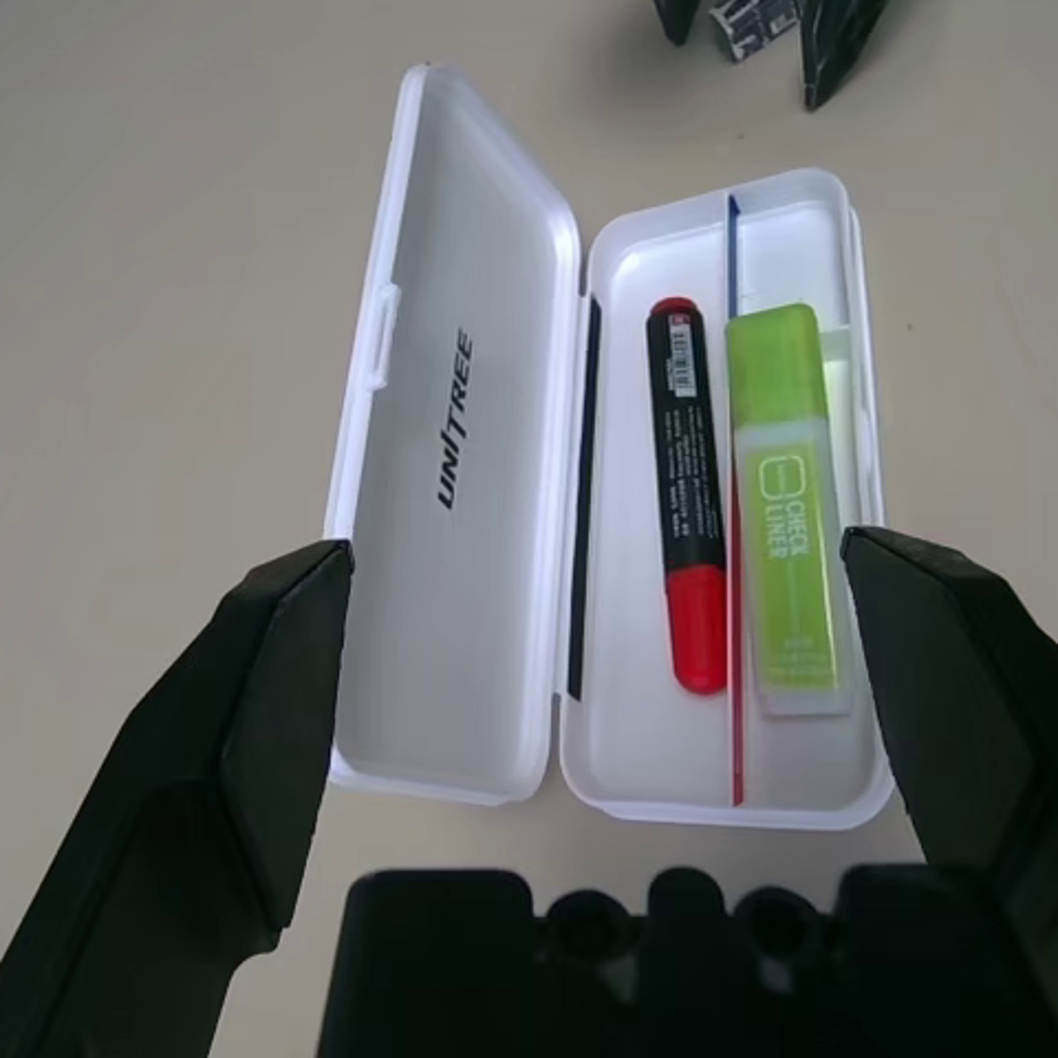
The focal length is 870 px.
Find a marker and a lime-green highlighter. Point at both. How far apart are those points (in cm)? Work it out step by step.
Marker: at (688, 499), depth ≈ 24.8 cm
Lime-green highlighter: at (783, 508), depth ≈ 23.1 cm
Offset in the image plane ≈ 2.2 cm
Depth offset = 24.8 − 23.1 = 1.7 cm
Distance = √(offset in the image plane² + depth offset²) = √(2.2² + 1.7²) = 2.8 cm
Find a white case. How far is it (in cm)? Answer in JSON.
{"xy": [457, 466], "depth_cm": 23.6}
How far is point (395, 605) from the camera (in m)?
0.20
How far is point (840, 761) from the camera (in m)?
0.22
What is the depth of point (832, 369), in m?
0.26
